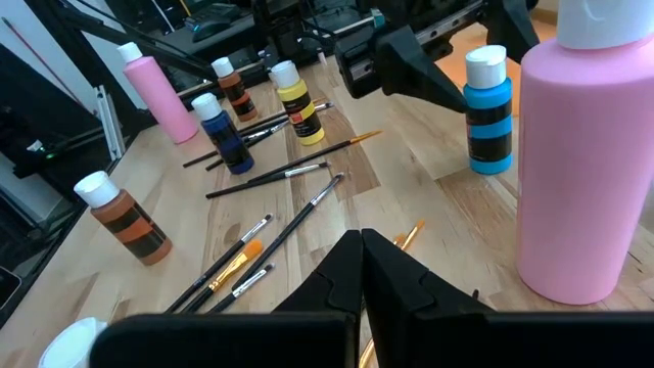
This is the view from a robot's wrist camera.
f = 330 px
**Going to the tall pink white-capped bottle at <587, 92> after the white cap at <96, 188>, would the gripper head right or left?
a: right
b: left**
a

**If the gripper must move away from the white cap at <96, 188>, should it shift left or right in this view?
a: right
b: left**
a

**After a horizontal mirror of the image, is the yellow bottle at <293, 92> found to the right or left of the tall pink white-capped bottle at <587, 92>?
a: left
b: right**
b

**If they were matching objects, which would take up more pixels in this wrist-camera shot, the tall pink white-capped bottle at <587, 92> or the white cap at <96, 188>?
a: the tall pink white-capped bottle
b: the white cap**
a

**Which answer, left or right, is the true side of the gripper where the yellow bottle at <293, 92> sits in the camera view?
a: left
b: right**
a

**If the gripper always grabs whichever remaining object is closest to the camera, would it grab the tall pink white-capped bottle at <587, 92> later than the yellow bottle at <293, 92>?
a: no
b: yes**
a

